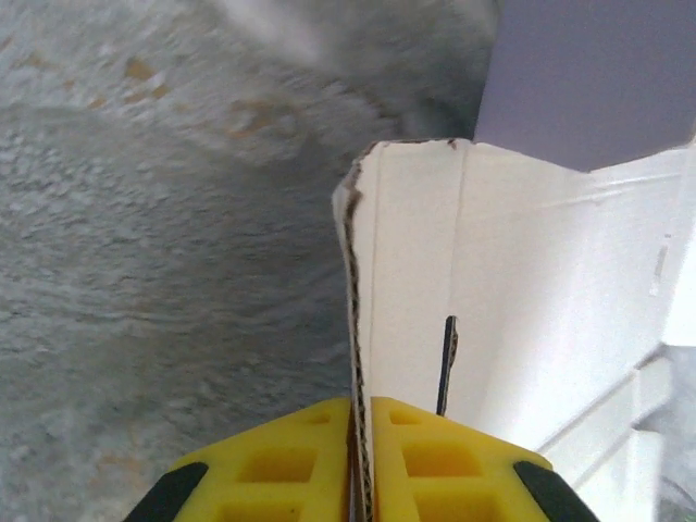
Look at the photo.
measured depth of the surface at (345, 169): 12.1cm
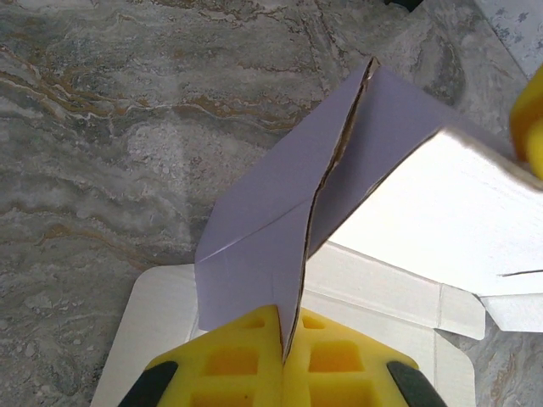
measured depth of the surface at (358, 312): 23.1cm
